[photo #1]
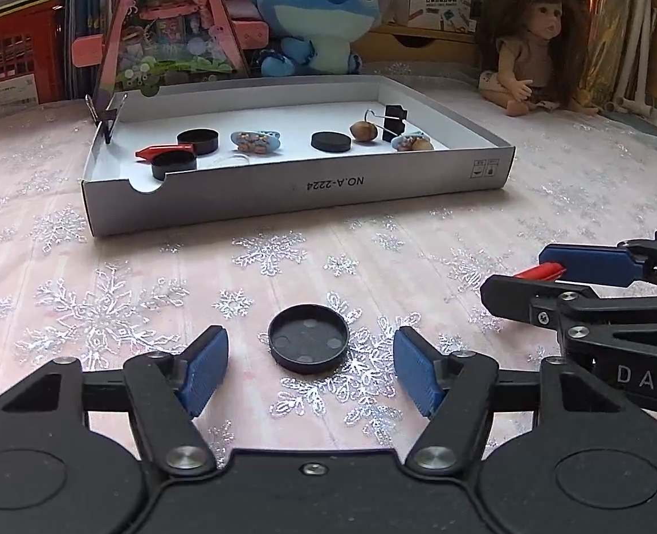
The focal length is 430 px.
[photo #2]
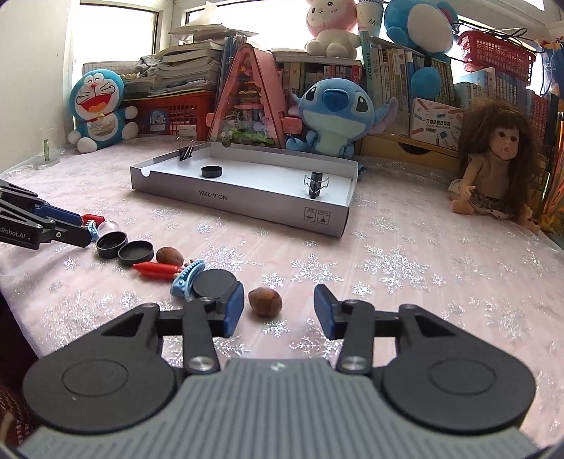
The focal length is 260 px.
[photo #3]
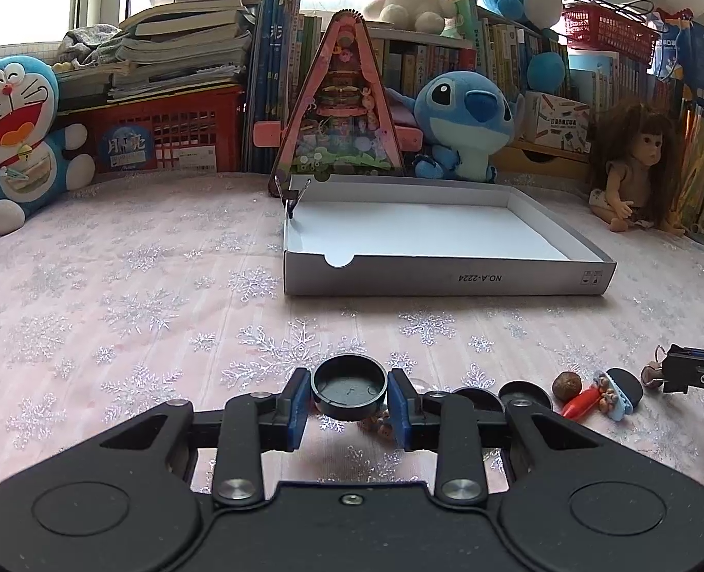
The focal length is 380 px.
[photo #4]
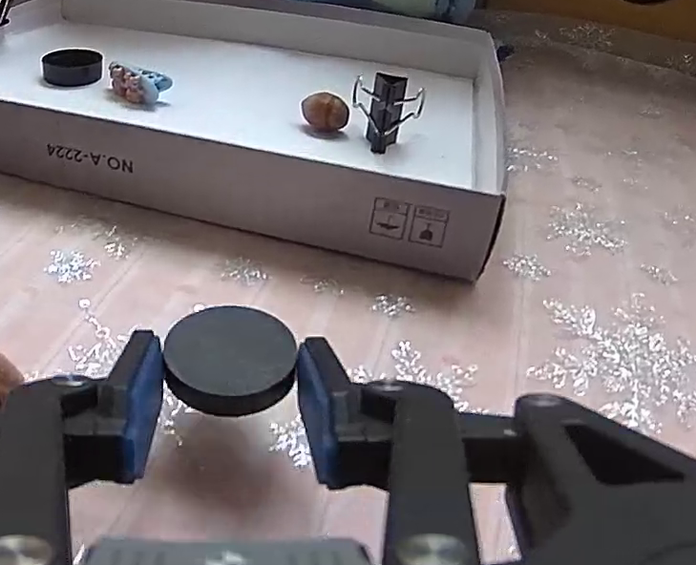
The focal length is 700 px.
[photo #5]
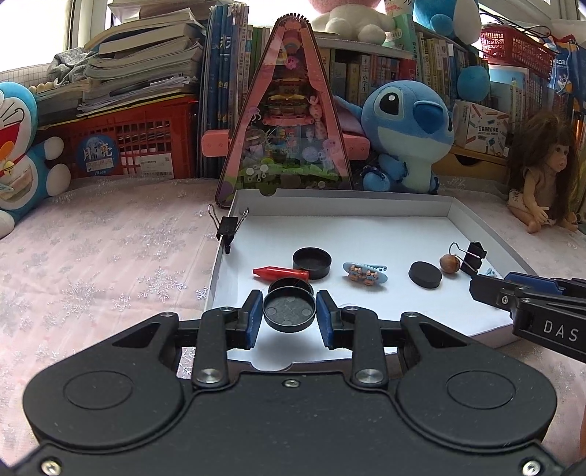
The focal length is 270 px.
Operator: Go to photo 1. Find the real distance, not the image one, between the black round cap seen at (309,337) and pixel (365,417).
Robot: approximately 1.7 inches
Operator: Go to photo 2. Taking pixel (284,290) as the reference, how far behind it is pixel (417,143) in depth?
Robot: approximately 11.7 inches
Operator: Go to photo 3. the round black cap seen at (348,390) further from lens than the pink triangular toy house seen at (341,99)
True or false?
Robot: false
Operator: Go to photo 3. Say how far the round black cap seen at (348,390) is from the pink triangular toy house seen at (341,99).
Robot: approximately 16.1 inches
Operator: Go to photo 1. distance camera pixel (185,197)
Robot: approximately 8.8 inches
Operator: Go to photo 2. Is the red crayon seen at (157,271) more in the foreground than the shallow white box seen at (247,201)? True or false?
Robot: true
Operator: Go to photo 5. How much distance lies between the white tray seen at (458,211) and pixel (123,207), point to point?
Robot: approximately 18.2 inches
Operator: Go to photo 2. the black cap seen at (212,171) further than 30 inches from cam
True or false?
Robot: false
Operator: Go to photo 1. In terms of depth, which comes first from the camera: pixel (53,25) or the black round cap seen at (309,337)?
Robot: the black round cap seen at (309,337)
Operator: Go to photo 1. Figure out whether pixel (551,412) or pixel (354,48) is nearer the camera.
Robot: pixel (551,412)
